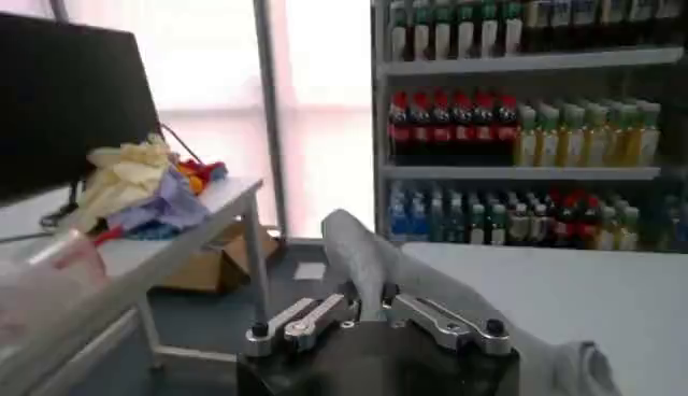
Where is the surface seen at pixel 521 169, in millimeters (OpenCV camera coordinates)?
(601, -111, 1200)

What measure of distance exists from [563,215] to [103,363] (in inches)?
72.46

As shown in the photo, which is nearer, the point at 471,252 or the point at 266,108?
the point at 471,252

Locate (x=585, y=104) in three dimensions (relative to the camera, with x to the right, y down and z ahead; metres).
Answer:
(0.823, -0.333, 1.205)

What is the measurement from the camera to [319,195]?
2.08 metres

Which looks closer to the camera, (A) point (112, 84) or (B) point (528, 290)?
(B) point (528, 290)

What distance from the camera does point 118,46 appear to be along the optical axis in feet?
2.95

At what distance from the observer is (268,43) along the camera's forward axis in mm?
1830

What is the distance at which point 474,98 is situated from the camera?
1286 mm

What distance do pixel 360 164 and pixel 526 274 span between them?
4.992 feet

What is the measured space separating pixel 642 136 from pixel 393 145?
0.79 metres

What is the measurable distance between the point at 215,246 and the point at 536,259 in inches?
72.87

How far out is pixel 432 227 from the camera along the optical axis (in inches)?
52.54

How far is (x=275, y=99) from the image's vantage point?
6.341 feet

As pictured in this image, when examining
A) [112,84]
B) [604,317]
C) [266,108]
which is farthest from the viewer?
[266,108]

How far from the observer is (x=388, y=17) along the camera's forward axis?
4.024 feet

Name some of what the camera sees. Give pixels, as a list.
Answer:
- cloth [366, 258]

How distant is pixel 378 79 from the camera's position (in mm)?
1148
